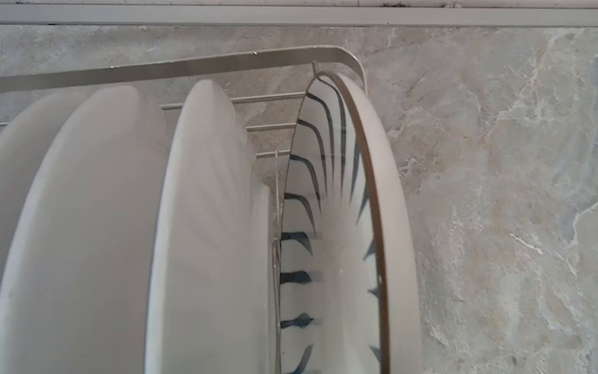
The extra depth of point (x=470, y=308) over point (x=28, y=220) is 0.162 m.
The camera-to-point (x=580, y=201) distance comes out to 0.291 m.
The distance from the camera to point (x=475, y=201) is 0.307 m.
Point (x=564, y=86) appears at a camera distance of 0.322 m.
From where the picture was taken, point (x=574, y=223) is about 0.287 m away.
